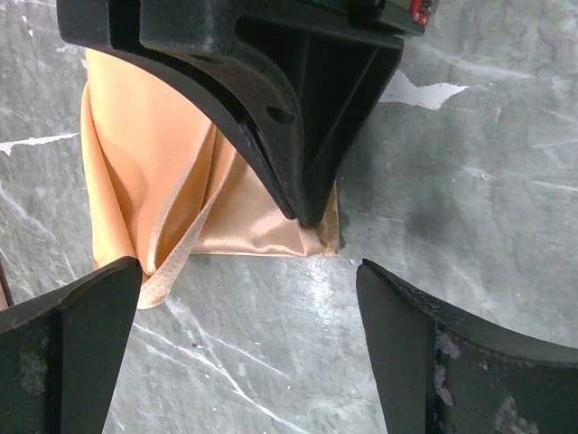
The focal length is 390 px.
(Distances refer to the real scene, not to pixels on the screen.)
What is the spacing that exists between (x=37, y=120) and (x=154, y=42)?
9.62 inches

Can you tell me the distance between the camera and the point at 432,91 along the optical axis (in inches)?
6.17

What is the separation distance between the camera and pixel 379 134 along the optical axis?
16.8 cm

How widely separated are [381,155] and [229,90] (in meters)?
0.082

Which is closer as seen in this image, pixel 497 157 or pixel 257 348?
pixel 497 157

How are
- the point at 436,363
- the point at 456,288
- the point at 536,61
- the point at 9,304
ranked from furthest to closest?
the point at 9,304 → the point at 456,288 → the point at 536,61 → the point at 436,363

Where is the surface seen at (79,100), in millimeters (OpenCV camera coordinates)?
(-135, -75, 241)

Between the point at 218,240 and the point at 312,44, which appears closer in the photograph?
the point at 312,44

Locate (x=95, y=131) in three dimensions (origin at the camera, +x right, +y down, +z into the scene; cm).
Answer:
(-11.3, -5.0, 21.9)

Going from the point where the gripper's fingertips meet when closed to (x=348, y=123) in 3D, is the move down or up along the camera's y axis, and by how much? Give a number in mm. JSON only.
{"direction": "up", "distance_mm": 55}

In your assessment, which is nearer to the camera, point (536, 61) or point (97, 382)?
point (97, 382)

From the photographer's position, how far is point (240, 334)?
0.733ft

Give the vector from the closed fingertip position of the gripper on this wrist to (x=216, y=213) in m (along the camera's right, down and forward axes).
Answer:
(-0.022, -0.020, 0.053)

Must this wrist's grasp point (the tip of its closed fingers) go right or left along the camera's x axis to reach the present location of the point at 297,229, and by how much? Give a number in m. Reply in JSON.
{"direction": "right", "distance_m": 0.020}

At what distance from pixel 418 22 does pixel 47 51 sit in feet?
0.776

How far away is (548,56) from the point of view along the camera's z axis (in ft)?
0.458

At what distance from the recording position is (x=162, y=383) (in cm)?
26.2

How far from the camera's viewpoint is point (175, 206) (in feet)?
0.633

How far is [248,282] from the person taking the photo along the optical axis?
214 mm

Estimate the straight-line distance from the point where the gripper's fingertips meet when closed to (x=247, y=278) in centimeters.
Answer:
6.7

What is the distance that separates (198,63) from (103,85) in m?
0.153

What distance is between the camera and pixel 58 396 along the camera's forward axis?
0.086 meters

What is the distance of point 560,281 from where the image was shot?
5.99 inches

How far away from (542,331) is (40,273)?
0.331 meters

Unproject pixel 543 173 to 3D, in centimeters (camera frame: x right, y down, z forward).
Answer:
(9.2, -1.6, 14.7)

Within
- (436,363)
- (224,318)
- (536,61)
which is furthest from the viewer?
(224,318)
